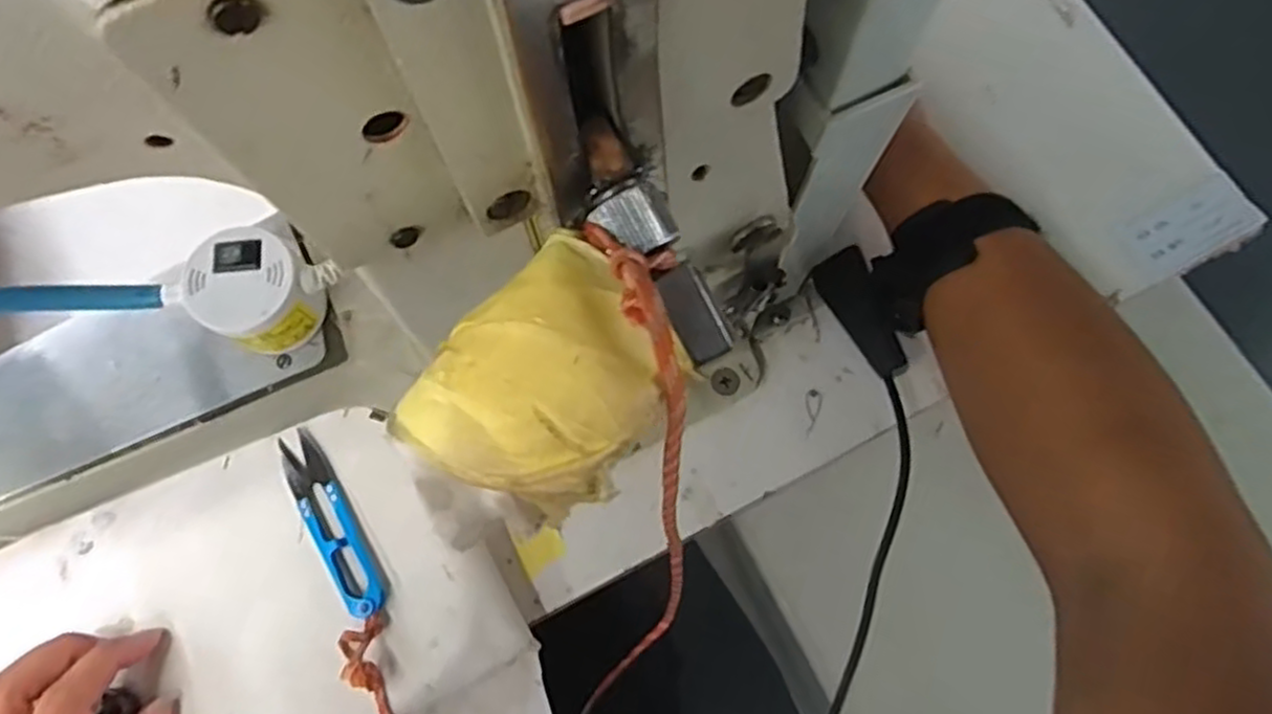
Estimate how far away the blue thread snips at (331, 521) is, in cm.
38.7
